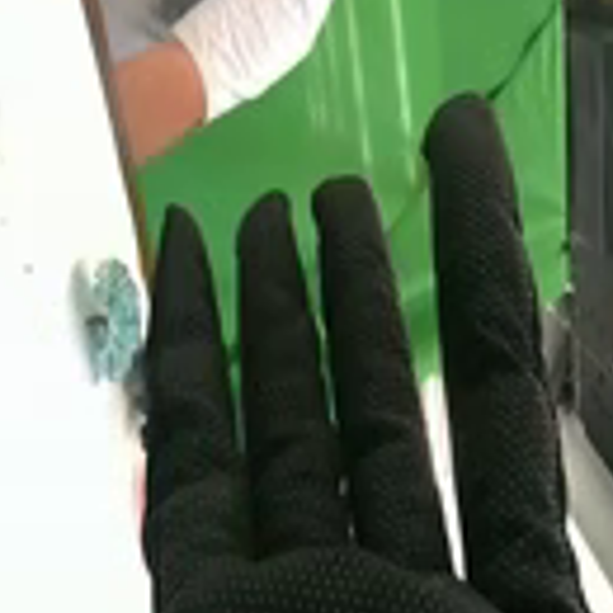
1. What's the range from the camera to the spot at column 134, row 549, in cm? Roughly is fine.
about 35 cm
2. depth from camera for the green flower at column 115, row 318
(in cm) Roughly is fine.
about 33 cm
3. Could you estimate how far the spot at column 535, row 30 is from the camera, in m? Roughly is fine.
about 1.18 m
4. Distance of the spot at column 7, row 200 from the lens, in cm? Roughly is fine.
about 27 cm
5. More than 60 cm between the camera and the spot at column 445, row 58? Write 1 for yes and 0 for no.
1
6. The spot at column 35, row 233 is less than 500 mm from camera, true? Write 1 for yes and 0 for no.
1
